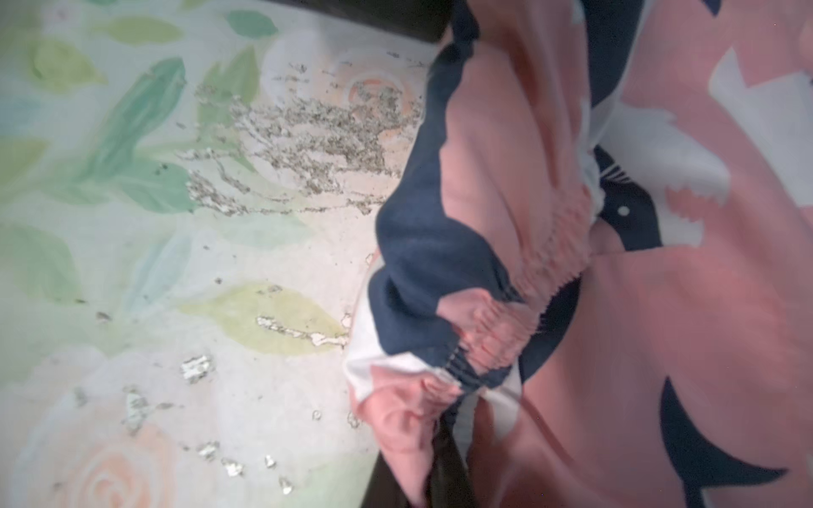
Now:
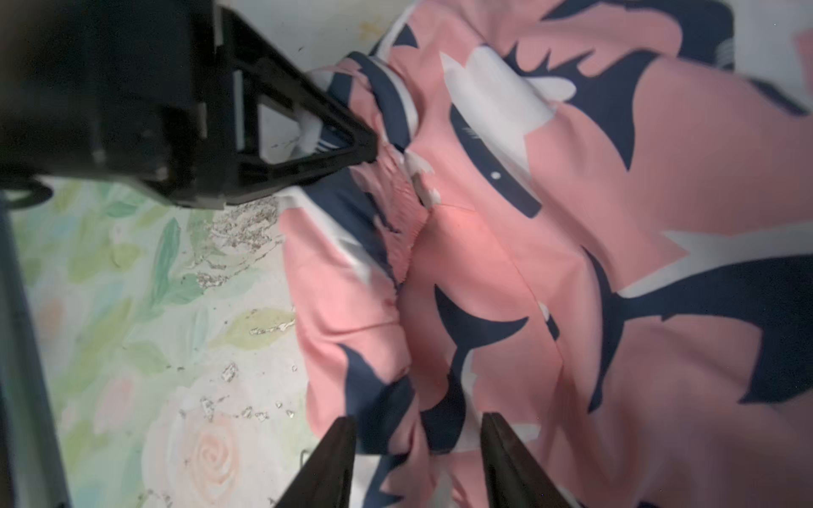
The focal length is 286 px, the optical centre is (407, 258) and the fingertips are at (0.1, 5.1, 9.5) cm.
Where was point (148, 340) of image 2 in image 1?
[56, 236]
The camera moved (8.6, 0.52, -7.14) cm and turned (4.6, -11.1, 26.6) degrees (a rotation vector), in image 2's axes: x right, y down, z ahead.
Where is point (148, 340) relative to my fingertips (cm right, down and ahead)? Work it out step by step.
Same point in image 1: (56, 236)
Lens distortion: small, but non-square pixels can throw off triangulation
Depth by eye ≈ 21.6 cm
Right of the camera ≈ -19.7 cm
Down from the camera ≈ 5.8 cm
From the fingertips = (right, down, depth) − fingertips = (-19.7, 5.8, 21.6) − (0.1, 5.1, 9.5) = (-19.8, 0.7, 12.1) cm
Between the fingers? no
